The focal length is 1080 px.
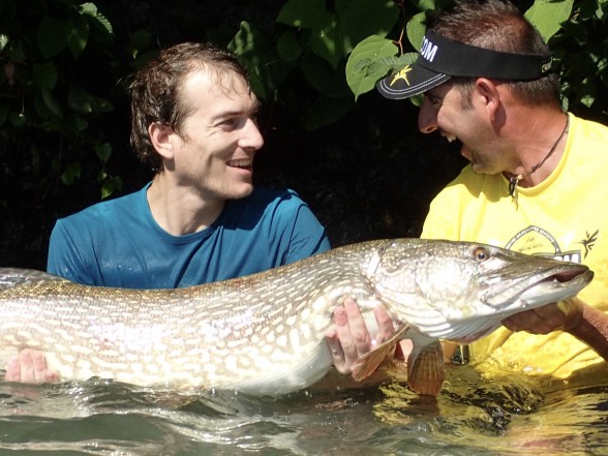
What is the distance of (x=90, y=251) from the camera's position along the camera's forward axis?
4301mm

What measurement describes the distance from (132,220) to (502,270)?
5.39 feet

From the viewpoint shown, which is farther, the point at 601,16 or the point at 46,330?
the point at 601,16

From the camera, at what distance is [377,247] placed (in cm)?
365

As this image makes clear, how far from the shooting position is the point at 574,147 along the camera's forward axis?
12.5 feet

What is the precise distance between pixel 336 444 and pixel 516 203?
1190 mm

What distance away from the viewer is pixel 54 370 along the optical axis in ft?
12.6

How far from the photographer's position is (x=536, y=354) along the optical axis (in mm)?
3930

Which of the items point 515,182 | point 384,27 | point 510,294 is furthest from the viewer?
point 384,27

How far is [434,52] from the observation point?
13.1ft

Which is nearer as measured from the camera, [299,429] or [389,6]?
[299,429]

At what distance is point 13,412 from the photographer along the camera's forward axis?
3.52 m

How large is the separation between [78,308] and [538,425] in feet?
5.37

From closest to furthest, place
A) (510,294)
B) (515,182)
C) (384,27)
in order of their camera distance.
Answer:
(510,294), (515,182), (384,27)

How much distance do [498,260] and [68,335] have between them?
153 centimetres

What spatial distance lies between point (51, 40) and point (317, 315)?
2377mm

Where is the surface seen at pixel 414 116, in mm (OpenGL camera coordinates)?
(601, 610, -5885)

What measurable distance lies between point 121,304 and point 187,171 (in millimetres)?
646

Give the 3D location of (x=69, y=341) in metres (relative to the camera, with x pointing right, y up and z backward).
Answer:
(-0.83, -0.40, -3.83)

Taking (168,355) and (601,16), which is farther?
(601,16)

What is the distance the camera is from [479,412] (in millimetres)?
3598

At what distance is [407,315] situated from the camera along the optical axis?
3.51m

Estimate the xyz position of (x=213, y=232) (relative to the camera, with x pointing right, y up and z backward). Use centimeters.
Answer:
(-36, -2, -431)
